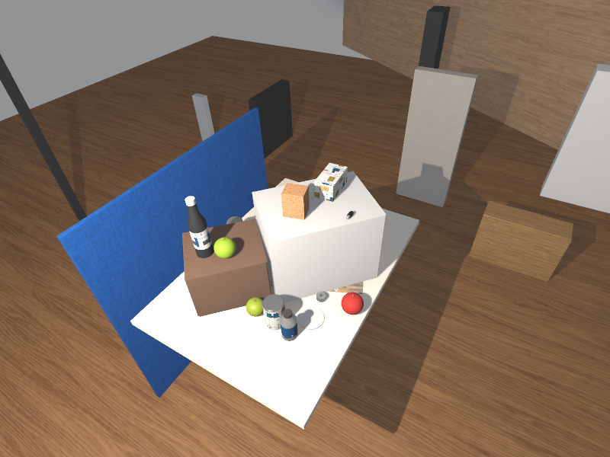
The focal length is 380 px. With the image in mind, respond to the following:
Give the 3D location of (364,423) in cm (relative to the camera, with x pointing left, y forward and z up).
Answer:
(-27.7, 178.1, -90.2)

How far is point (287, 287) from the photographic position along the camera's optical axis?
1.36 meters

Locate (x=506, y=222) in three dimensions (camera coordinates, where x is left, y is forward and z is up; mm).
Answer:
(-1186, 2263, 38)

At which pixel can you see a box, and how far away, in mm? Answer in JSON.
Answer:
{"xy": [295, 201], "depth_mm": 1231}

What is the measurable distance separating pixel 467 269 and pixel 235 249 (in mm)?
1743

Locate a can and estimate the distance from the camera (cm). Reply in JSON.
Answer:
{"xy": [273, 311], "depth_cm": 125.2}

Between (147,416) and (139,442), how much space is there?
4.64 inches

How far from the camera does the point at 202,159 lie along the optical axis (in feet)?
5.33

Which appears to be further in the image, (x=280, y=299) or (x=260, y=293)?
(x=260, y=293)

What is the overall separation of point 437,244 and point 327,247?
1.59 metres

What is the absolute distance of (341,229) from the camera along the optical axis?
125.6cm

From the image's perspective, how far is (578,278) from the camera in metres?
2.38

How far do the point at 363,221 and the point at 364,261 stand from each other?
20.0 cm

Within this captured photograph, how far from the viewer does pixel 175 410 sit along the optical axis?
185.2 centimetres

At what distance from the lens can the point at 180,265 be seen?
1718 mm

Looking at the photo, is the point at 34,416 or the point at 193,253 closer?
the point at 193,253

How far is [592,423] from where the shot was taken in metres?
1.75

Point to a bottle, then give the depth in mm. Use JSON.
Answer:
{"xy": [198, 230], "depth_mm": 1232}

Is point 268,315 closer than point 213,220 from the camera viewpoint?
Yes

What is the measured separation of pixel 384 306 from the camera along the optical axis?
2269 mm

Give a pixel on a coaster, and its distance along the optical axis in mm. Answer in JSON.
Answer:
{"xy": [310, 317], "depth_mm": 1351}
